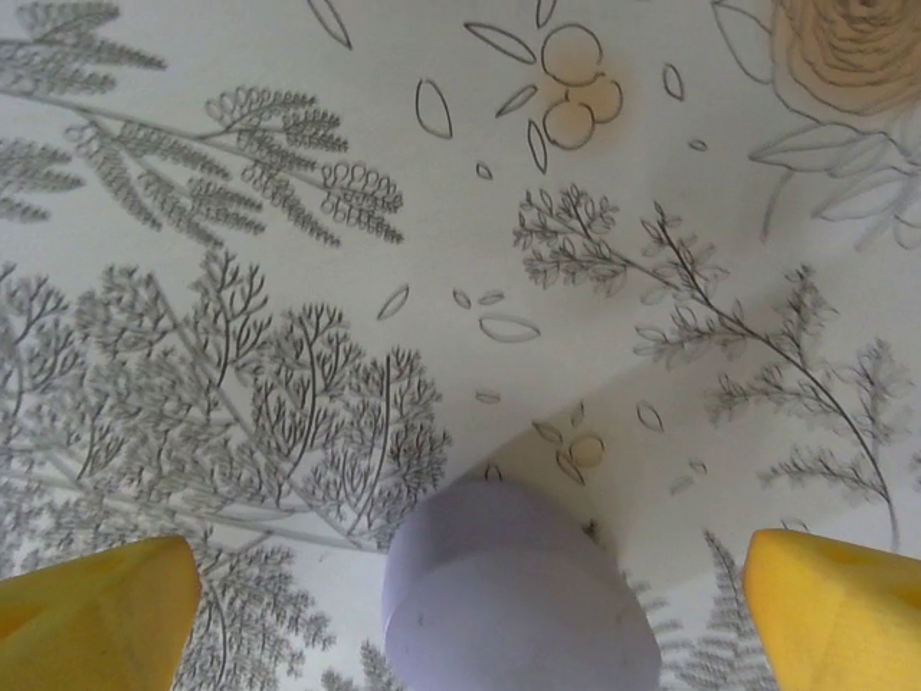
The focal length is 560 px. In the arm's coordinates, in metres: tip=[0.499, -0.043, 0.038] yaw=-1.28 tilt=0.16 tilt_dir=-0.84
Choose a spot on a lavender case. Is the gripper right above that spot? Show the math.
Lavender case: at (511, 590)
Where the gripper would land: (471, 559)
Gap right in the image ≈ 0.006 m
Gap up in the image ≈ -0.005 m
Image right, in the arm's axes = (cos(yaw), sin(yaw)) = (cos(-1.28), sin(-1.28)) = (0.287, -0.958)
Image up, in the arm's axes = (-sin(yaw), cos(yaw)) = (0.958, 0.287)
Move = gap right × image right + gap up × image up = 0.006 × (0.287, -0.958) + (-0.005) × (0.958, 0.287) = (-0.003, -0.007) m
Goal = tip + move = (0.499, -0.043) + (-0.003, -0.007) = (0.496, -0.050) m
Length of the move = √((-0.003)² + (-0.007)²) = 0.008 m
Lined up (within 0.02 m)? 0.008 < 0.02, so yes
